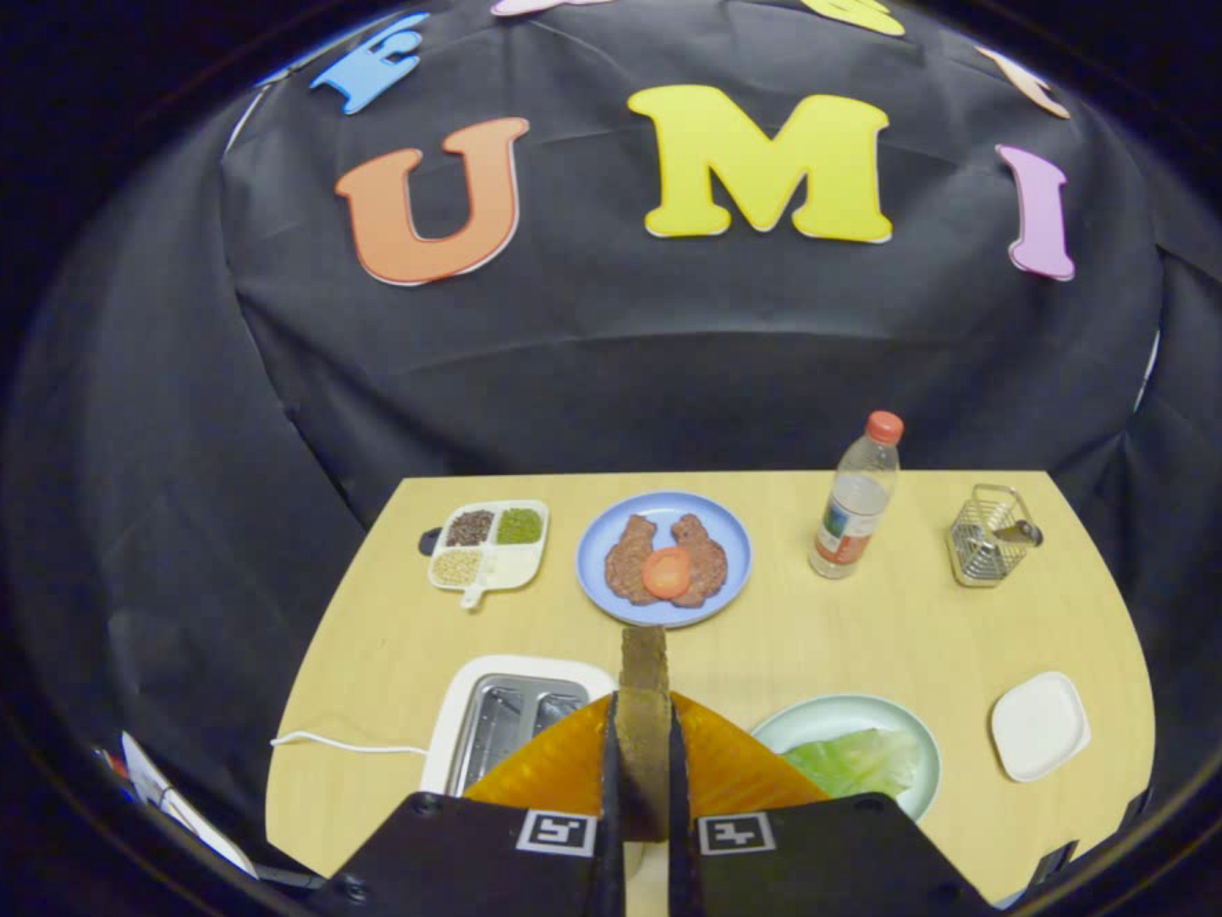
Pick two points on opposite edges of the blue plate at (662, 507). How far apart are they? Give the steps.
Physical span: about 20.5 cm
Edges: (577, 559), (750, 559)
Span in the image = 750 - 577 = 173 px
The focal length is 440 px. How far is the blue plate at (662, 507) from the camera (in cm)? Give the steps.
Depth = focal length * physical span / span in the image = 440 * 20.5 / 173 = 52.1 cm
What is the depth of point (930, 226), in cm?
42.3
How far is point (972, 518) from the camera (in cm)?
44.3
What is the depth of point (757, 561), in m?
0.53
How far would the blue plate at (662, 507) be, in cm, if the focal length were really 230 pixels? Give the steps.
Depth = focal length * physical span / span in the image = 230 * 20.5 / 173 = 27.3 cm
